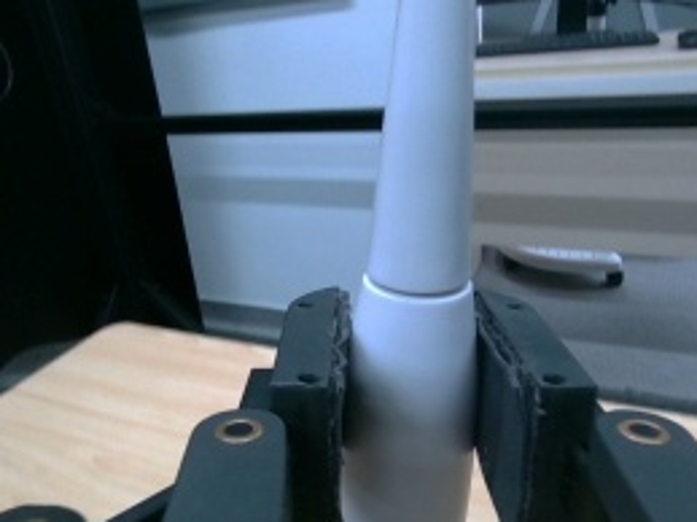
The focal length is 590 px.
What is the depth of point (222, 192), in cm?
159.6
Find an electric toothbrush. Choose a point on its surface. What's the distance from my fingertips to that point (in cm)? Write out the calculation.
Where the fingertips would meet: pixel (400, 335), depth ≈ 11.2 cm
Electric toothbrush: pixel (407, 439), depth ≈ 9.1 cm
Ahead = object depth - fingertip depth = 9.1 - 11.2 = -2.1 cm
Right of the fingertips ≈ -0.1 cm
Down from the fingertips ≈ 1.5 cm
Distance = √(ahead² + right² + down²) = √((-2.1)² + (-0.1)² + 1.5²) = 2.6 cm
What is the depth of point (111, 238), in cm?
140.7
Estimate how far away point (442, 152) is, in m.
0.08
